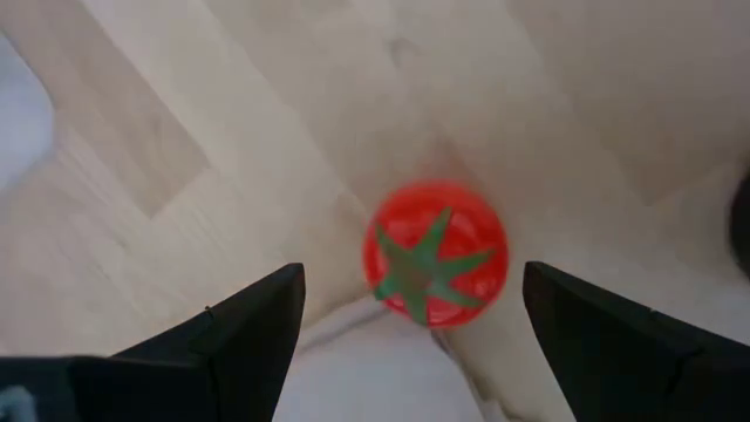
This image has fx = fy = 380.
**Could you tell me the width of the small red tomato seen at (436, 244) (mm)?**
Approximately 50 millimetres.

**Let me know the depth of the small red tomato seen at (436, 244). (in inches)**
I'd estimate 4.9 inches.

